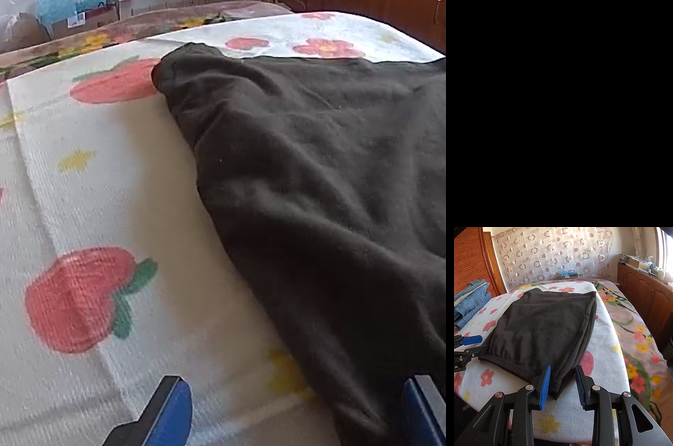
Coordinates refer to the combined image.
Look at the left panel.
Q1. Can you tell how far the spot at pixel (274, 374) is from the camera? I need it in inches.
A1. 5.0

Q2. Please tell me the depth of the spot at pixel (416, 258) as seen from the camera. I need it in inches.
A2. 5.4

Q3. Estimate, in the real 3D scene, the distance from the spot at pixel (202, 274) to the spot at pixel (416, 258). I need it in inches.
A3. 3.0

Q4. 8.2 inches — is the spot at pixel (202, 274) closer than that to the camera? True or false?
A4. True

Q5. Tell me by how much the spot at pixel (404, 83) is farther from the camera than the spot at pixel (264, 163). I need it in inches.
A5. 3.1

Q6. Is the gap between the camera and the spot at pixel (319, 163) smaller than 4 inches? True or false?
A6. False

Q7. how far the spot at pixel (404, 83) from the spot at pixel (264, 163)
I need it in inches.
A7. 5.5

